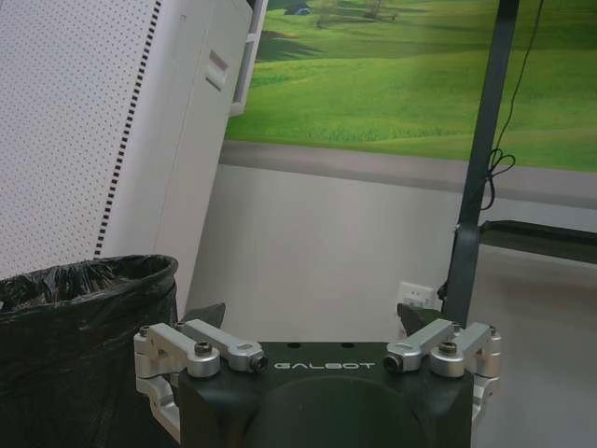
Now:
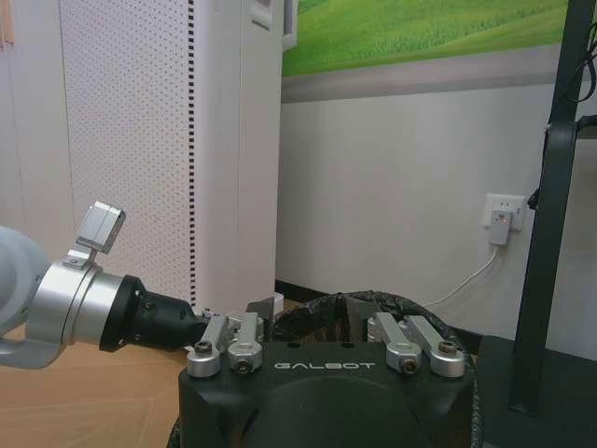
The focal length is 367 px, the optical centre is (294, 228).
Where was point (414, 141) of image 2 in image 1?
[340, 221]
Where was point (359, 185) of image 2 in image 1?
[282, 255]
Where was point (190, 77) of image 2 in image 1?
[131, 112]
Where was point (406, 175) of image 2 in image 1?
[328, 253]
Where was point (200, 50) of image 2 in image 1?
[147, 90]
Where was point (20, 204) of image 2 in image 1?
out of view
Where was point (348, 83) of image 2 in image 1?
[286, 157]
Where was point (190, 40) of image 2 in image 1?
[139, 78]
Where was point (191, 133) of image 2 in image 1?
[117, 167]
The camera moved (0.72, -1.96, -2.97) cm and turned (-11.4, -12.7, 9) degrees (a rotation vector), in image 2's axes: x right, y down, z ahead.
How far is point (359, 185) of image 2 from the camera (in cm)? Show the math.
Match in image 1: (282, 255)
Lens distortion: small
With the camera's turn undone = (282, 255) rotated by (11.4, 12.7, -9) degrees = (363, 177)
Disparity in y = 177 − 185 = -8 px, too small to triangulate
Depth by eye ≈ 111.3 cm
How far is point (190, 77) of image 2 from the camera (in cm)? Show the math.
Match in image 1: (131, 112)
Lens distortion: small
With the camera's turn undone = (131, 112) rotated by (11.4, 12.7, -9) degrees = (191, 60)
Disparity in y = 60 − 77 = -17 px
Pixels from centre = 60 − 228 = -168 px
Depth = (focal length × move down − pixels from centre × move ahead) / disparity = (367 × (-1.96) − (-168) × (-2.97)) / (-17) = (-719.32 − 498.96) / (-17) = -1218.28 / (-17) = 71.7 cm
